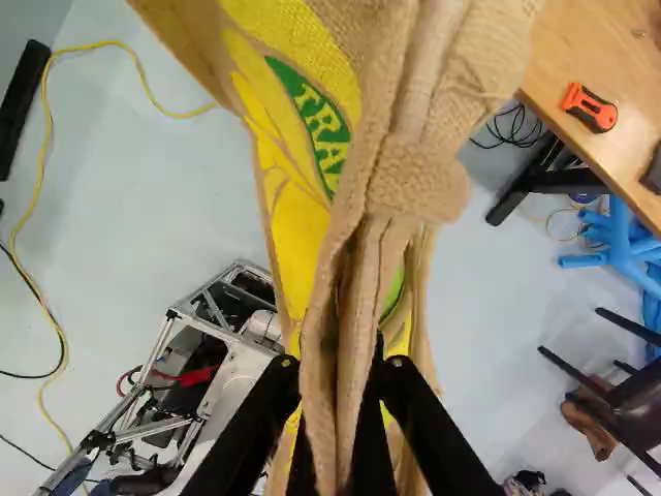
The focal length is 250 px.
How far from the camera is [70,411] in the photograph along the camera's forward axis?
127.8 centimetres

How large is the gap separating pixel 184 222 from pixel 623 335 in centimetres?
248.5

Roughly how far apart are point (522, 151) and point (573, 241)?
56.0cm

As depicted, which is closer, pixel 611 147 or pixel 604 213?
pixel 611 147

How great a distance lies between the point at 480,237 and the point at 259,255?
3.504ft

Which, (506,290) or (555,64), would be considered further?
(506,290)

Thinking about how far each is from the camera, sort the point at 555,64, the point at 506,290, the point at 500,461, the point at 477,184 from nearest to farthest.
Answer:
1. the point at 555,64
2. the point at 477,184
3. the point at 506,290
4. the point at 500,461

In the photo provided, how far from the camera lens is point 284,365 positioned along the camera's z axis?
12.3 centimetres

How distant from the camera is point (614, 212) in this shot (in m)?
1.12

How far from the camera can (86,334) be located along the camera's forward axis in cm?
118.1

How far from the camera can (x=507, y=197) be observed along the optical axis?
1134 millimetres

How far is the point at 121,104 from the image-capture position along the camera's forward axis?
959 millimetres

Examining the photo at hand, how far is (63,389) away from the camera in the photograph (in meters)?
1.24

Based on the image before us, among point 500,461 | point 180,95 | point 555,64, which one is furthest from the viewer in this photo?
point 500,461

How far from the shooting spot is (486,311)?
4.295 feet

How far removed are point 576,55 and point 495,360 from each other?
143.7cm

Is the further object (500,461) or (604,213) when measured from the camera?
(500,461)

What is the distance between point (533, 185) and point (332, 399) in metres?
1.30

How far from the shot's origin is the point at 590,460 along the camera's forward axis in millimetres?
1675

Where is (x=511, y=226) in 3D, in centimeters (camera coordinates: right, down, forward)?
(84.1, -15.0, 120.6)

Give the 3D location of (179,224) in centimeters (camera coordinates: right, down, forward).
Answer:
(-71.5, -14.5, 109.1)

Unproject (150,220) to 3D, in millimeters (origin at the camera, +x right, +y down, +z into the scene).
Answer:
(-836, -162, 1077)

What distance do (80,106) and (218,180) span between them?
599mm
